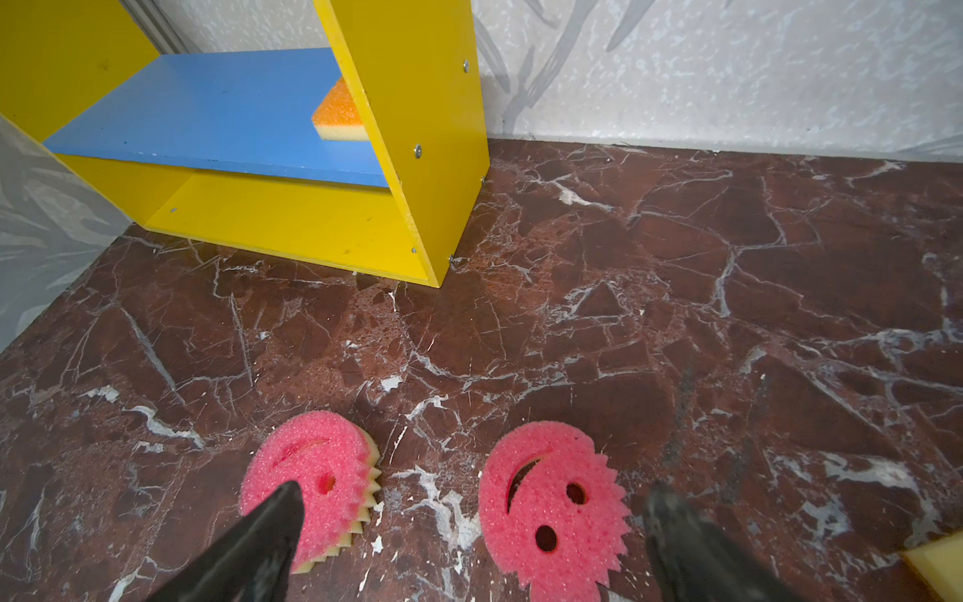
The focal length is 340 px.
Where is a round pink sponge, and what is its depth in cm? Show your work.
Pixel: (553, 510)
Edges: (479, 511), (629, 511)
Apparent size = 629 - 479 = 150 px
Physical size ≈ 9.8 cm
Depth = focal length · physical size / apparent size = 340 · 9.8 / 150 = 22.2 cm
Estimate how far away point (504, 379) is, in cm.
31.6
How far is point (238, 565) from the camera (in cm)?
6.8
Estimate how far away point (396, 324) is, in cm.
36.7
